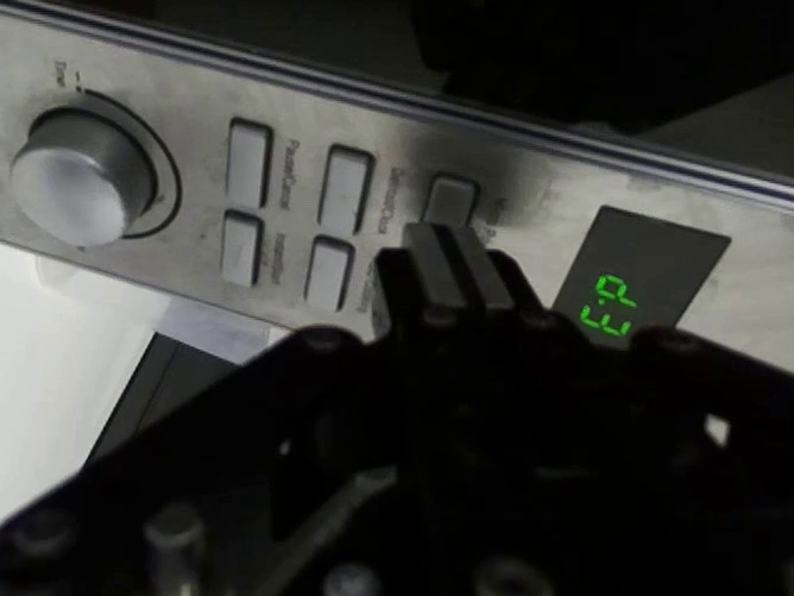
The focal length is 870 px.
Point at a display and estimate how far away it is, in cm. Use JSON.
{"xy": [646, 258], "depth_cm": 17.2}
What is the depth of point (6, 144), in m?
0.20
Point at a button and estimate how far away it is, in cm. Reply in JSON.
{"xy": [350, 163], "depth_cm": 17.8}
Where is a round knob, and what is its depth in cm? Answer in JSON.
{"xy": [81, 171], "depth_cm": 18.8}
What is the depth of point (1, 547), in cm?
8.3
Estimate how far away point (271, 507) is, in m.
0.11
